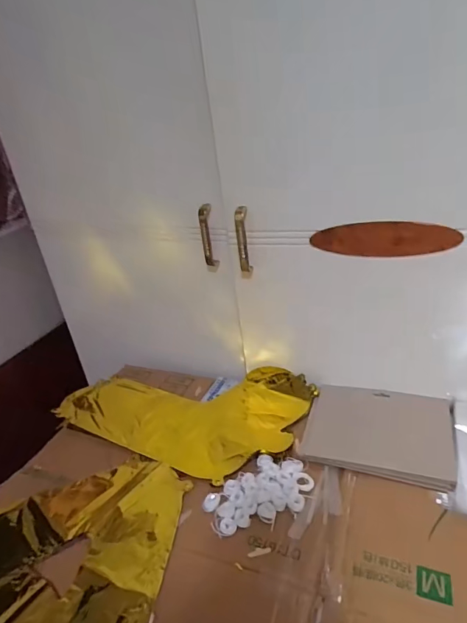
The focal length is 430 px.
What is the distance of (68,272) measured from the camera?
3.189ft

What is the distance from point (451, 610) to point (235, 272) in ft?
1.66

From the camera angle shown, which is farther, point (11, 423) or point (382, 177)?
point (11, 423)

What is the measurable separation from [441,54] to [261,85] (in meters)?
0.27

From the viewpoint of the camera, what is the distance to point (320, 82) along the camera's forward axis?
663mm

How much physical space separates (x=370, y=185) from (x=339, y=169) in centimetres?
5.9

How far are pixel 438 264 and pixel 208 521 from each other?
1.578ft

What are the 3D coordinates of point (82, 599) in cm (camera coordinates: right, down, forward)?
(-16.6, 31.7, 46.9)

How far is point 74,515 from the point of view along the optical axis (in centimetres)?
56.4

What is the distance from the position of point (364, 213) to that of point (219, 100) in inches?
12.11

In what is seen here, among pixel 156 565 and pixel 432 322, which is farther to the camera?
pixel 432 322

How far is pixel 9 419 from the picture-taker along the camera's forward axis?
3.207ft

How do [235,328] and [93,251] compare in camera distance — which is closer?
[235,328]

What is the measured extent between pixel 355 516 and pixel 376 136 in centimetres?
57.3

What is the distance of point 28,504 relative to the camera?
0.60 meters

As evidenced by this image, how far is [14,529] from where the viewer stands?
56.3 cm

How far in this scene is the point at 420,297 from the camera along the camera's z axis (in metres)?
0.65

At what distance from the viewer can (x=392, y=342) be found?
2.249 feet

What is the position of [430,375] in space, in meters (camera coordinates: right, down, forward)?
(0.314, 0.103, 0.680)

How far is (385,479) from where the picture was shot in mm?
562

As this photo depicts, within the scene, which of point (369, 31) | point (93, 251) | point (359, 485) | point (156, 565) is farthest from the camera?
point (93, 251)

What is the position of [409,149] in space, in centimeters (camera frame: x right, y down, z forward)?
(28.9, -26.6, 69.8)

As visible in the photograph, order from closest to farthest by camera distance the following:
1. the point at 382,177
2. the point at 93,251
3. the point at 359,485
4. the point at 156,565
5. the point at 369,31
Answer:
the point at 156,565, the point at 359,485, the point at 369,31, the point at 382,177, the point at 93,251
